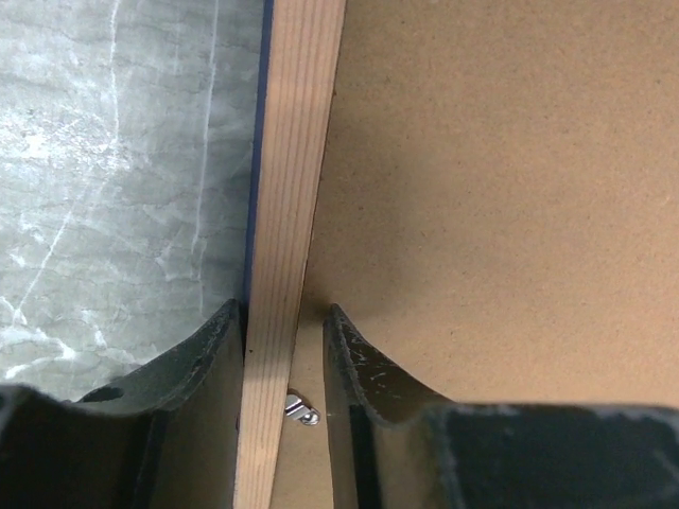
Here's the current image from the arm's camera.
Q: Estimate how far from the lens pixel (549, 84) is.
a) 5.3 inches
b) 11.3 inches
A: a
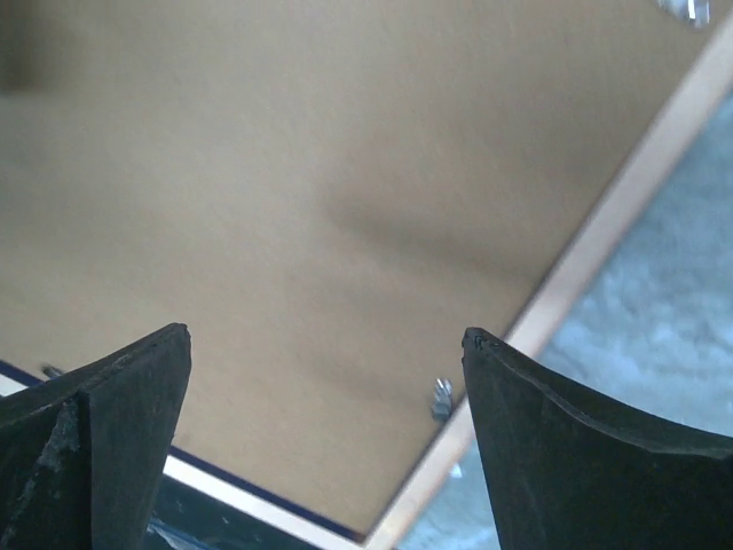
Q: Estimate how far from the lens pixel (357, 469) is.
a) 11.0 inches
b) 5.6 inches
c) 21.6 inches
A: a
